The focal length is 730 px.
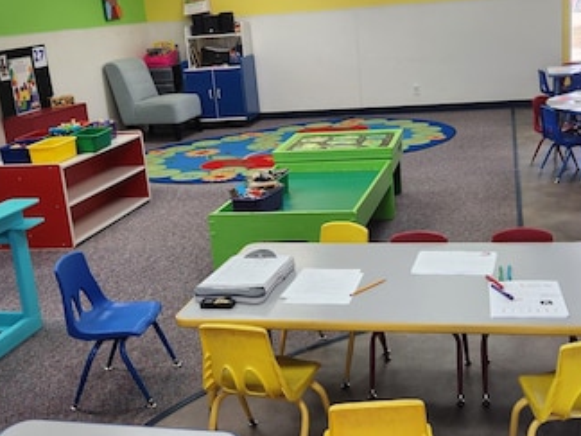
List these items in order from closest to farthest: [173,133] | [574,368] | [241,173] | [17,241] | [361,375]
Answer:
[574,368]
[361,375]
[17,241]
[241,173]
[173,133]

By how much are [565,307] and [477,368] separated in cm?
117

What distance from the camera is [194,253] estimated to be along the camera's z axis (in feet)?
19.1

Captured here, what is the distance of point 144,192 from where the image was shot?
24.9 feet

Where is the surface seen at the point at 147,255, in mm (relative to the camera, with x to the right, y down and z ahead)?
(-1115, 294, 5904)

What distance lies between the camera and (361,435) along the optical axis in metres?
2.22

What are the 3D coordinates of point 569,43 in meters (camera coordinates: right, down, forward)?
(4.29, -2.68, 10.86)

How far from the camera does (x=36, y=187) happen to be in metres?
6.17

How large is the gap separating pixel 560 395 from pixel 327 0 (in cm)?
1002

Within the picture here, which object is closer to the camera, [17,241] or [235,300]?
[235,300]

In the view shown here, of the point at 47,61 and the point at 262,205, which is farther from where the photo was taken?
the point at 47,61

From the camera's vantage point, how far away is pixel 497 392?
345 centimetres

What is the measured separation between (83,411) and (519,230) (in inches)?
91.8

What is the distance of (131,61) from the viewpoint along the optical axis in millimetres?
11368

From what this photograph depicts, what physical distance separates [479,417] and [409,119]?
27.1 feet

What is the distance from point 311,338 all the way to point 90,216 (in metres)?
3.53

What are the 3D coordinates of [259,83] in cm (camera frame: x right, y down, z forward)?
(-51, -226, 1227)

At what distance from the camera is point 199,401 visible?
144 inches

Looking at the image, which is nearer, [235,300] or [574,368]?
[574,368]

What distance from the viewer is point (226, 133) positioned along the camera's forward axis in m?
11.3

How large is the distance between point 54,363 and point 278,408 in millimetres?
1457

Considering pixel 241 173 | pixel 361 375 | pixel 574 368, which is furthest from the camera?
pixel 241 173

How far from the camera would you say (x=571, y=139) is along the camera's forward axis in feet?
22.5
